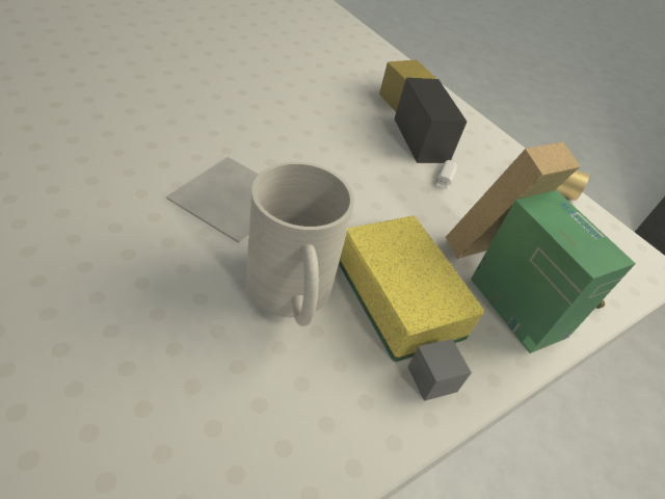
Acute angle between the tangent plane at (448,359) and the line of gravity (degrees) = 90
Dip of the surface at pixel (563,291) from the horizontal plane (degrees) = 90
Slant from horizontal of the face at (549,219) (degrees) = 0
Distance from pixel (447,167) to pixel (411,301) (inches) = 9
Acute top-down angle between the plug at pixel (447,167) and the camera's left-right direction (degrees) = 68
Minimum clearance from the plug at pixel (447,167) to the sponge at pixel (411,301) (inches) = 4
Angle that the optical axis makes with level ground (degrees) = 46
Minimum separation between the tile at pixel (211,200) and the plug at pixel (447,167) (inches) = 6
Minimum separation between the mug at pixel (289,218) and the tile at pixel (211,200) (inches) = 1
